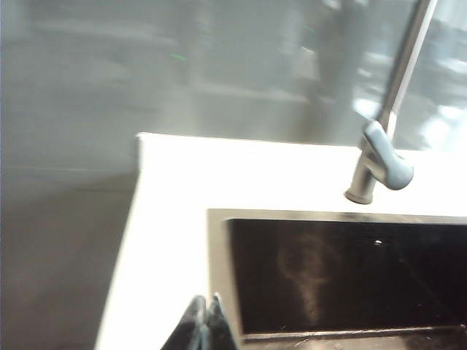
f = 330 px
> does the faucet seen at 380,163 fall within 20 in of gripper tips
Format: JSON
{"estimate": true}
